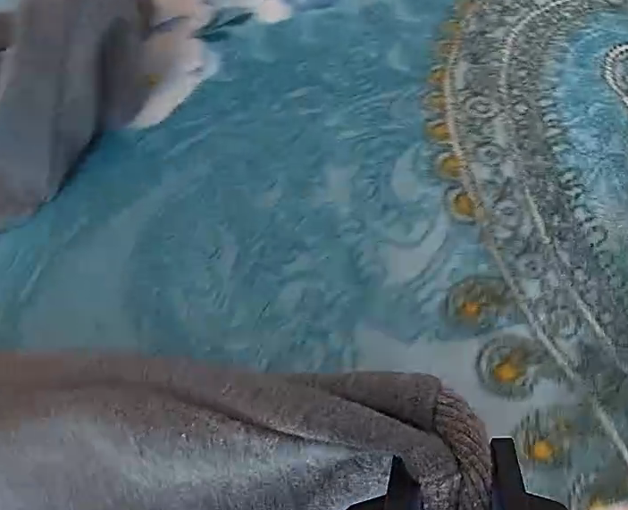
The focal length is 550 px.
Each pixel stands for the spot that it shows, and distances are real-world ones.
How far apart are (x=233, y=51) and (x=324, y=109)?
0.07m

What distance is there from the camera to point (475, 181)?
20.3 centimetres

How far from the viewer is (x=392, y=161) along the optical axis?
218 millimetres

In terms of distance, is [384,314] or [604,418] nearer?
[604,418]

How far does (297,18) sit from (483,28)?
0.10m

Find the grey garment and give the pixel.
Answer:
[92, 442]

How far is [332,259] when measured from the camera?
0.696 ft

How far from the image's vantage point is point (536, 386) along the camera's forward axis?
171 millimetres

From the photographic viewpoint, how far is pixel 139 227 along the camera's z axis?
253 mm

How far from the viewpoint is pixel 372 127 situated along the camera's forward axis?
0.23 m

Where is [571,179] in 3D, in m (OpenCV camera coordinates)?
(0.096, -0.031, 0.191)

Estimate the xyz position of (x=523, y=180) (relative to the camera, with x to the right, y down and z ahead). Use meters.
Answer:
(0.078, -0.029, 0.197)

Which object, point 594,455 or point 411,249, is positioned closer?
point 594,455

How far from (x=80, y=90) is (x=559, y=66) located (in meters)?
0.23

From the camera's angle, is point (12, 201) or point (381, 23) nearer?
point (381, 23)

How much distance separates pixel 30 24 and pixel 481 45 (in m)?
0.21

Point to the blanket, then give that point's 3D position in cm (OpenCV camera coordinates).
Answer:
[289, 165], at (-1.1, -3.8, 23.4)

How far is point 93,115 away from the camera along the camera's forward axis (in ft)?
0.88

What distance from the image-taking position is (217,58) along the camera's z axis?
274mm
